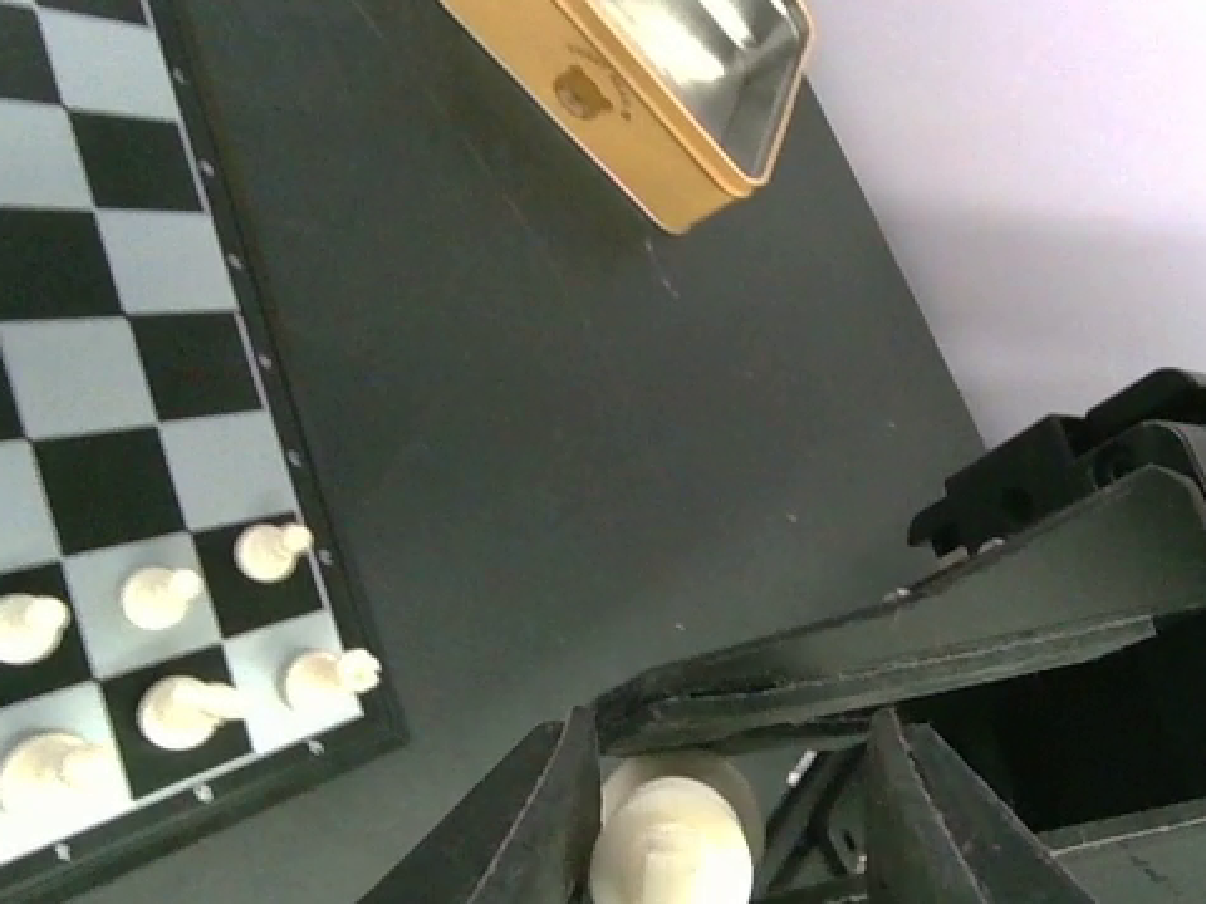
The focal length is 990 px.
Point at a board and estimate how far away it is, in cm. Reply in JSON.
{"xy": [109, 415], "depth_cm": 26.2}
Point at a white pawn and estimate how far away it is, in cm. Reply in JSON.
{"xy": [18, 629], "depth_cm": 22.6}
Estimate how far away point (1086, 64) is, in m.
0.647
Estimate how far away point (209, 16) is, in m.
0.340
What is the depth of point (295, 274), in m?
0.335
